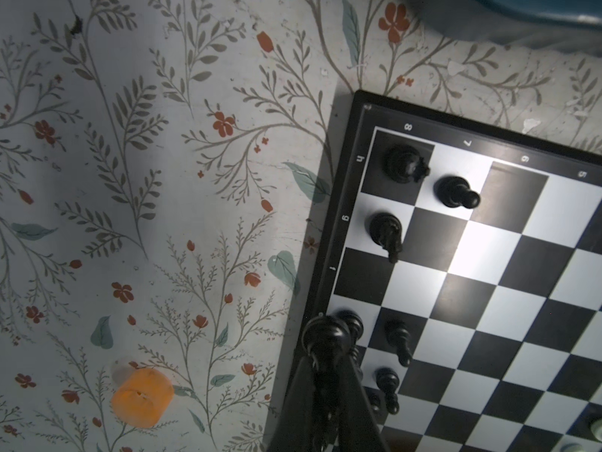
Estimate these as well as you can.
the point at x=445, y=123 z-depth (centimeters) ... 12.2
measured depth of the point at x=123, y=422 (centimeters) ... 24.9
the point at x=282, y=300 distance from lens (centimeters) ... 18.6
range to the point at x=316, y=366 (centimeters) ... 9.3
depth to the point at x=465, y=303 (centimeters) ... 14.9
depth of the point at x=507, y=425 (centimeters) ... 17.3
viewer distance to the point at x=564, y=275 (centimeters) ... 13.5
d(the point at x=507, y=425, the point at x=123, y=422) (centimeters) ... 32.6
